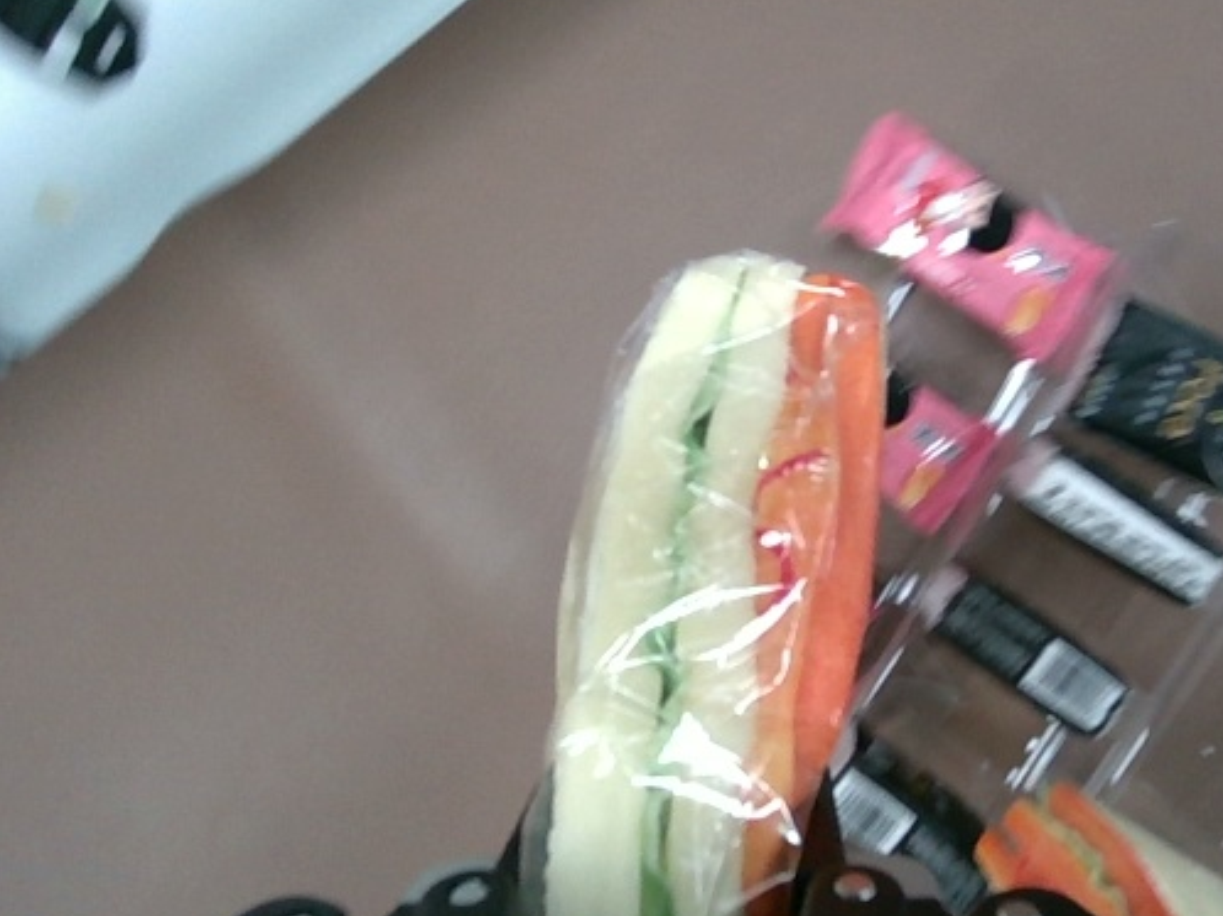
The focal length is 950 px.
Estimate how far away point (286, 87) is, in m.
0.50
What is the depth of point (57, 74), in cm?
44.4
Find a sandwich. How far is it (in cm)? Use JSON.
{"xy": [718, 583], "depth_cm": 14.8}
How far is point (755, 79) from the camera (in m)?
0.49
